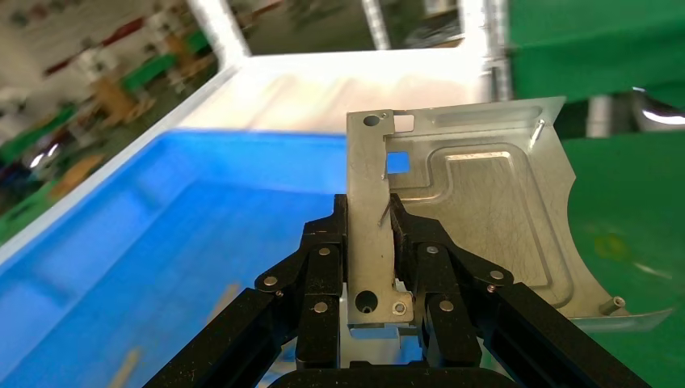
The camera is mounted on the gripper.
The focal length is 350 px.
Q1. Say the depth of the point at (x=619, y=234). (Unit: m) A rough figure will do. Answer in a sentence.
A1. The point at (x=619, y=234) sits 0.54m from the camera.

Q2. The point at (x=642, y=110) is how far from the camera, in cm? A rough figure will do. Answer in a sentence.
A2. In this image, the depth of the point at (x=642, y=110) is roughly 119cm.

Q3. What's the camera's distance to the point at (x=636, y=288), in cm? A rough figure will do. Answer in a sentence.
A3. Seen from the camera, the point at (x=636, y=288) lies at a depth of 47cm.

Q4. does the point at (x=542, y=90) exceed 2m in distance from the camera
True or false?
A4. false

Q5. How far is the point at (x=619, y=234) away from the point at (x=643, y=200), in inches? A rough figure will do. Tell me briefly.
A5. Straight-line distance, the point at (x=619, y=234) to the point at (x=643, y=200): 3in.

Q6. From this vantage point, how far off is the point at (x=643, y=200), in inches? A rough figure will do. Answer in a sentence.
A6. Along the camera's viewing axis, the point at (x=643, y=200) is 22in out.

